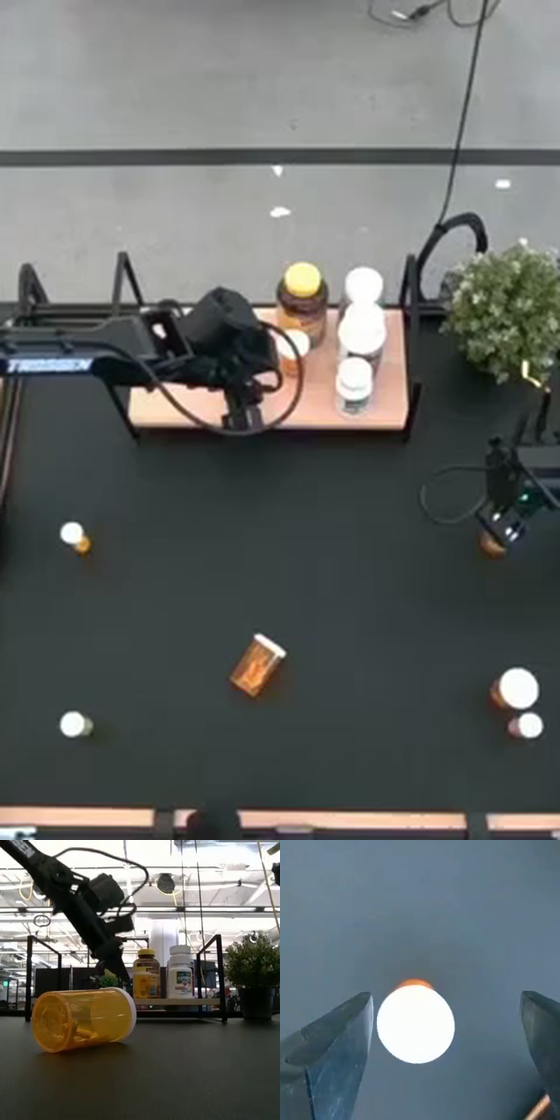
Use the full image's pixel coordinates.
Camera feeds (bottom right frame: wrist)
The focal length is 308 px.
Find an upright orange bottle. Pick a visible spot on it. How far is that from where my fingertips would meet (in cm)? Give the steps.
Where the fingertips would meet: pixel (446, 1003), depth: about 10.9 cm
Upright orange bottle: pixel (415, 1022), depth: about 18.7 cm
Ahead = object depth - fingertip depth = 18.7 - 10.9 = 7.8 cm
Right of the fingertips: about -1.1 cm
Down from the fingertips: about 2.5 cm
Straight-line distance = sqrt(ahead^2 + right^2 + down^2) = sqrt(7.8^2 + (-1.1)^2 + 2.5^2) = 8.3 cm
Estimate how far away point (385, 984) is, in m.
0.251
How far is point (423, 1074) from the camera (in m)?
0.255
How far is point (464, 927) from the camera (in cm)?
25.0
